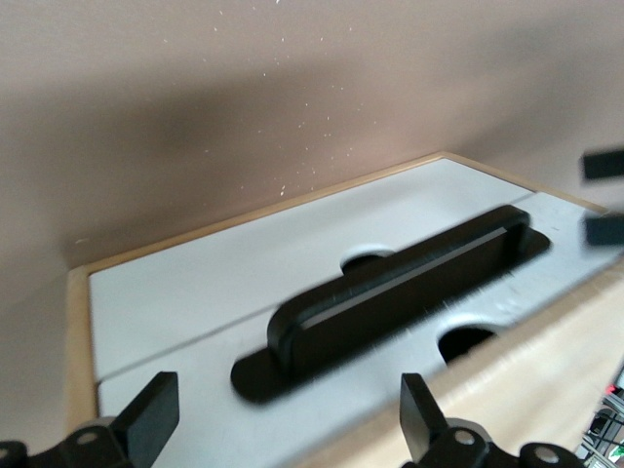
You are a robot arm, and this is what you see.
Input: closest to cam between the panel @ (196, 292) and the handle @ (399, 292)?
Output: the handle
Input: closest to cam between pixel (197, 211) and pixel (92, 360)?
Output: pixel (92, 360)
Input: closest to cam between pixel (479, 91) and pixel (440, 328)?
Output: pixel (440, 328)
